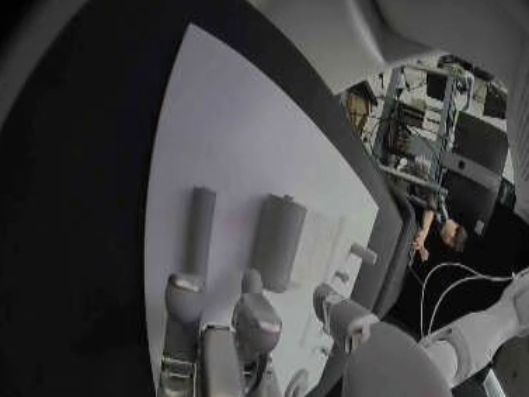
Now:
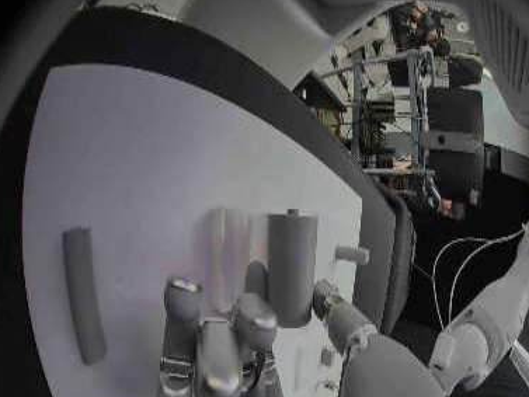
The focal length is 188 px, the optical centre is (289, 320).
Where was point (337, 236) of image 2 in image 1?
[351, 234]
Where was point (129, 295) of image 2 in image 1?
[209, 252]
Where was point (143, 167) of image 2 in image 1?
[237, 154]
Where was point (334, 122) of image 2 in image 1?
[363, 110]
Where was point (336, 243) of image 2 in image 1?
[350, 241]
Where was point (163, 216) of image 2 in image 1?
[244, 198]
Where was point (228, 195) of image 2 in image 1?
[288, 191]
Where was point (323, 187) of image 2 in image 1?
[351, 194]
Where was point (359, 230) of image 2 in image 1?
[370, 233]
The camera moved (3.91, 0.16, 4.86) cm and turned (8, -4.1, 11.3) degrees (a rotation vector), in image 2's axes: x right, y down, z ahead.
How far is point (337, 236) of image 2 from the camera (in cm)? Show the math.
In image 1: (351, 234)
Lens distortion: too large to triangulate
Depth: about 24.7 cm
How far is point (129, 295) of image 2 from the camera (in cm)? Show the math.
In image 1: (209, 252)
Lens distortion: too large to triangulate
Depth: about 8.5 cm
